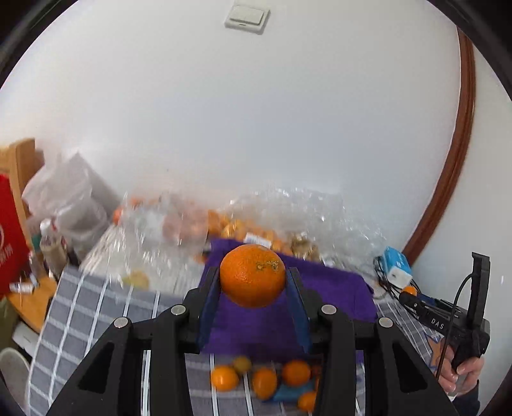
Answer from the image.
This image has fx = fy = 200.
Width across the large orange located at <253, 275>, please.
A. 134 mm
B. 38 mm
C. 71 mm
B
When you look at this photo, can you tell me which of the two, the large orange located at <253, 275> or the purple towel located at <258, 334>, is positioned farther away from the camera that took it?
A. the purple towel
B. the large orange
A
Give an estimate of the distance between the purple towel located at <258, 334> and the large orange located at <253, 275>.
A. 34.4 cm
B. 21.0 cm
B
